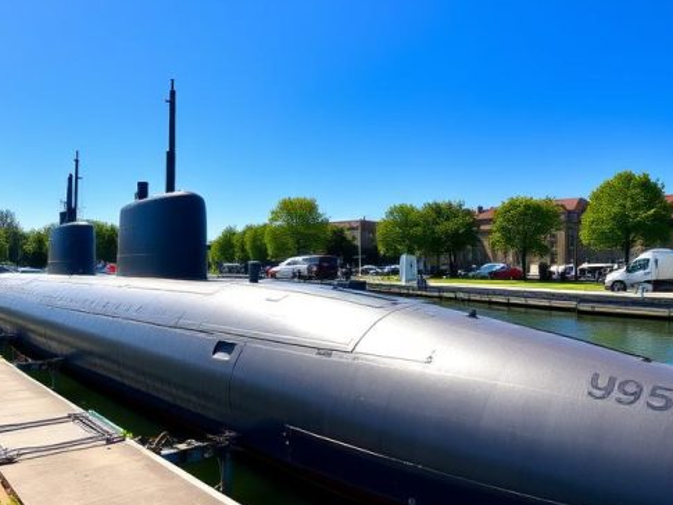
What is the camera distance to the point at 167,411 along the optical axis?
343 inches

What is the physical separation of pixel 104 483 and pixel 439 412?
10.4ft

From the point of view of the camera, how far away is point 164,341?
28.9 ft

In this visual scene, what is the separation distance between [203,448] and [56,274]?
16.4 meters

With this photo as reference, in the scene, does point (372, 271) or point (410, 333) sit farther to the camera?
point (372, 271)

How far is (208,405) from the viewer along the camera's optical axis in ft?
24.7

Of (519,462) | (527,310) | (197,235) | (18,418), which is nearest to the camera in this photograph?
(519,462)

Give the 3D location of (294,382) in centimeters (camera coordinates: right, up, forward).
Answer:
(-43, -142, 632)

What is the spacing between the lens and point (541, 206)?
62.9 metres

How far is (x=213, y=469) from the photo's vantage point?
7.75 metres

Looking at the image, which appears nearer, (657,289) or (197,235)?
(197,235)

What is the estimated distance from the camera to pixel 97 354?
10829mm

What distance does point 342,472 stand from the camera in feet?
18.6

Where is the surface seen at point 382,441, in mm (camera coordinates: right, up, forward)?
(432, -1735, 5243)

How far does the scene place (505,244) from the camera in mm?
64169

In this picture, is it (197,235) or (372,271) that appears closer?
(197,235)

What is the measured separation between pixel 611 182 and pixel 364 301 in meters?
55.9

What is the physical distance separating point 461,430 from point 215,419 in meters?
3.75

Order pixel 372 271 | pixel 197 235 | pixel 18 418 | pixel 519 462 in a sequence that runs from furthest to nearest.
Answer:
pixel 372 271
pixel 197 235
pixel 18 418
pixel 519 462

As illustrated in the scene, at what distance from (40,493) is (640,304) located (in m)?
26.1

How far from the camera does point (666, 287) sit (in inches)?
1306

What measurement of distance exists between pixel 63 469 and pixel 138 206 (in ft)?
28.6

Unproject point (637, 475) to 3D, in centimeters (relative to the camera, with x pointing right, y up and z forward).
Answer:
(211, -156, 389)
